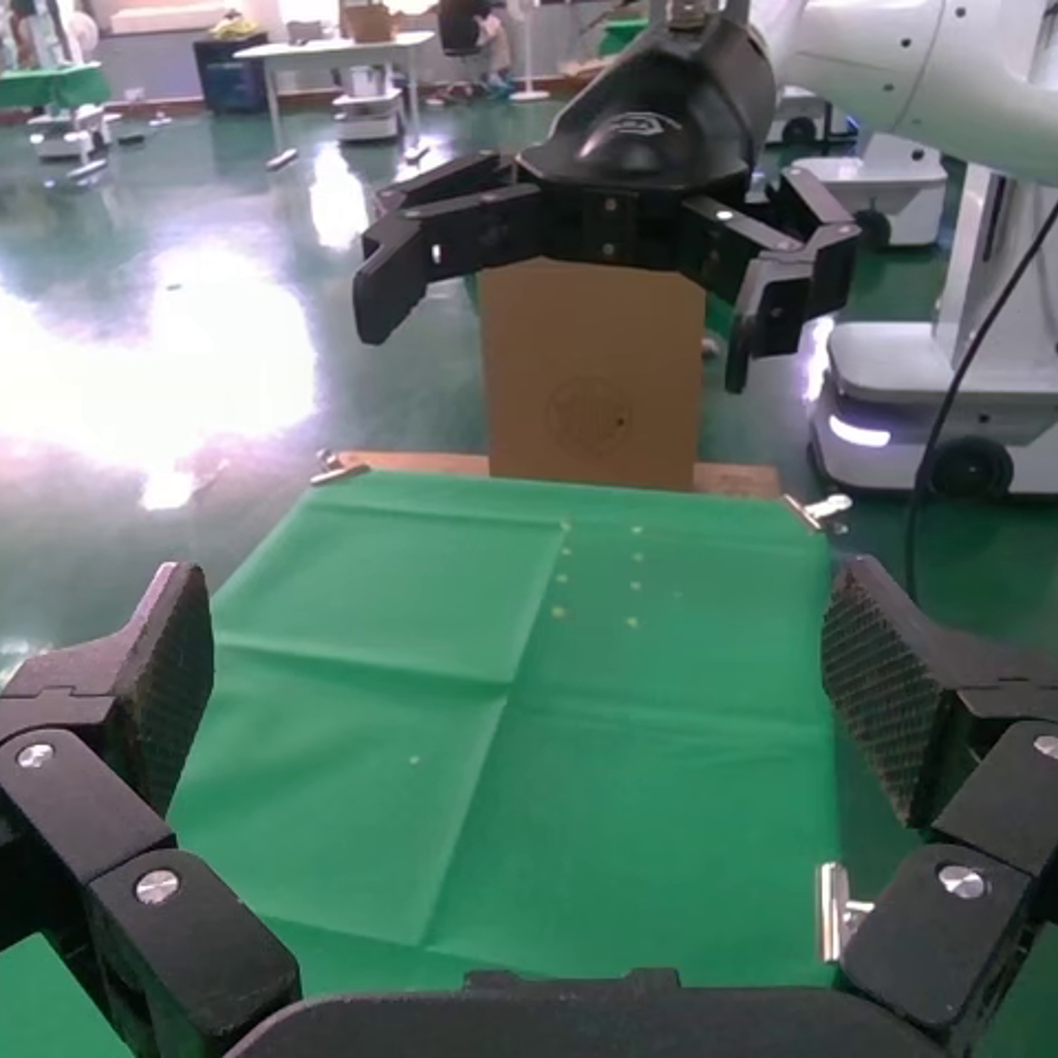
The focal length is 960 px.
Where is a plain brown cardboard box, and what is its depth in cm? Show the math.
Location: (591, 325)
Edge pixels: (483, 364), (703, 382)
Span in the image = √((703 − 483)² + (382 − 364)²) = 221 px
Actual span ≈ 38.9 cm
Distance from the camera = focal length × actual span / span in the image = 960 × 38.9 / 221 = 169.0 cm
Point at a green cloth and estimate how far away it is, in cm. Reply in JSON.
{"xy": [512, 761], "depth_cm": 76.1}
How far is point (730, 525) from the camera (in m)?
1.04
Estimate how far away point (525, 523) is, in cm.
105.2
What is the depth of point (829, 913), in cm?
63.4
